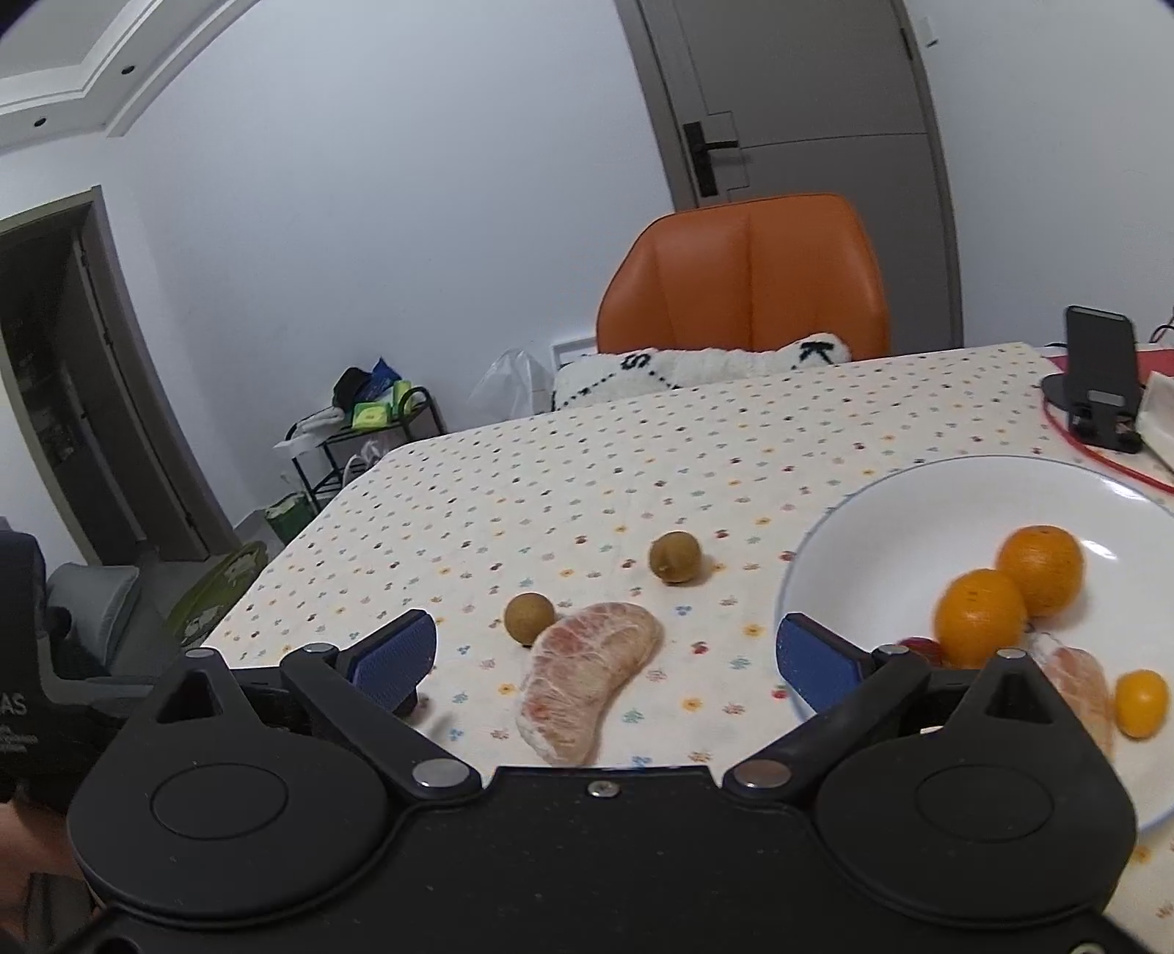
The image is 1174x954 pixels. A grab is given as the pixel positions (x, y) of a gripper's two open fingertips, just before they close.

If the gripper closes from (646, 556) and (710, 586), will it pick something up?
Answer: Yes

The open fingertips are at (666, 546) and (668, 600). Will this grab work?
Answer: Yes

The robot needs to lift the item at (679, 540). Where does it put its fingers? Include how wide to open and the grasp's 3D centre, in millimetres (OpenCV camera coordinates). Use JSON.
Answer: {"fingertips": [[628, 578], [727, 561]], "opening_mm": 53, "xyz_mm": [39, 44, 285]}

